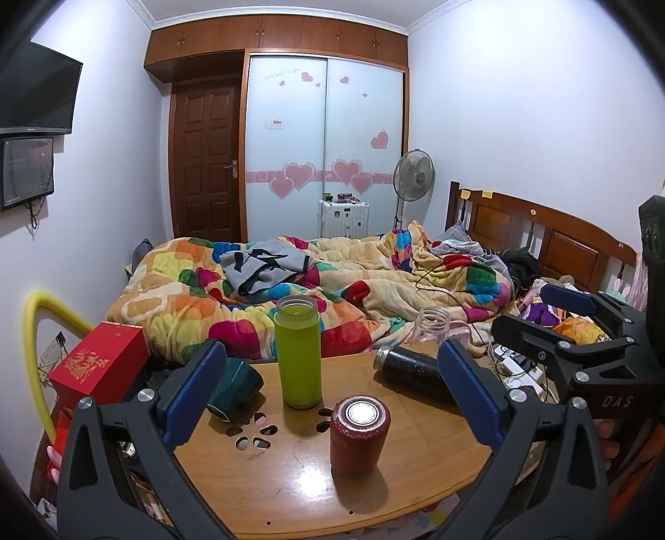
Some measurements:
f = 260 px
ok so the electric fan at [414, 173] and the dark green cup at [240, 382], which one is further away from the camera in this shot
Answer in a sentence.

Of the electric fan at [414, 173] and the dark green cup at [240, 382], the one farther from the camera is the electric fan.

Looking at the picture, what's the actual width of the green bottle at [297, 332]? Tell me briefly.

The green bottle at [297, 332] has a width of 5.9 centimetres.

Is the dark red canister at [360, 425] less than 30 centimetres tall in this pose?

Yes.

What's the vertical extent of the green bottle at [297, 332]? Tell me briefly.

The green bottle at [297, 332] rises 18.0 centimetres from the table.

